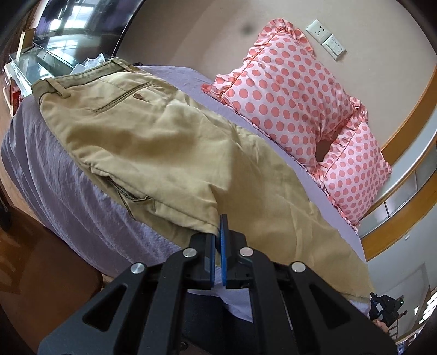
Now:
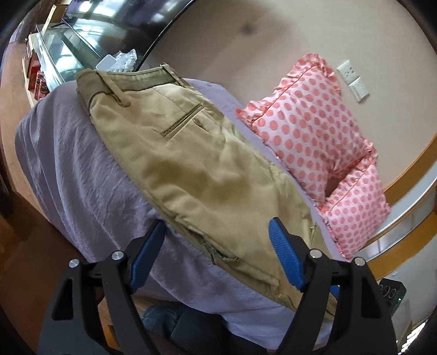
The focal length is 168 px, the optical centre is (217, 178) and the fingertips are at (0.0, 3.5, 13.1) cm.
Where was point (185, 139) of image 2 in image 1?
[119, 111]
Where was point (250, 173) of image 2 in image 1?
[197, 131]
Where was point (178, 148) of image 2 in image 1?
[105, 117]
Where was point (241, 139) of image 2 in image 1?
[197, 106]
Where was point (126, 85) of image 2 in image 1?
[70, 83]
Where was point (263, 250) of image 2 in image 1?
[188, 194]
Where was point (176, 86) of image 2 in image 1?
[123, 72]
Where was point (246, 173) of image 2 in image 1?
[191, 131]
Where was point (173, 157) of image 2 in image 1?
[96, 123]
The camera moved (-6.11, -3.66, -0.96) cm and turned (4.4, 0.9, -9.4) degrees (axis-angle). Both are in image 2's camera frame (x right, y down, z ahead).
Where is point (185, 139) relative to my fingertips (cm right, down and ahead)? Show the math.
Same point in image 1: (119, 111)
Lens distortion: too large to triangulate
Depth by eye ≈ 15.1 cm
Right of the camera ≈ -3.0 cm
Down from the camera ≈ -3.6 cm
From the fingertips = (right, down, depth) − fingertips = (-3.0, -3.6, 15.1) − (0.0, 3.5, 13.1) = (-3.0, -7.1, 2.0) cm
Between the fingers? no
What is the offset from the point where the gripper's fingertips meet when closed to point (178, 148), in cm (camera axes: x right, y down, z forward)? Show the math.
Same point in image 1: (105, 117)
Lens distortion: too large to triangulate
Depth by eye ≈ 13.1 cm
Right of the camera ≈ -3.2 cm
Down from the camera ≈ -2.4 cm
From the fingertips = (right, down, depth) − fingertips = (-3.2, -2.4, 13.1) − (0.0, 3.5, 13.1) = (-3.2, -5.9, 0.0) cm
Between the fingers? no
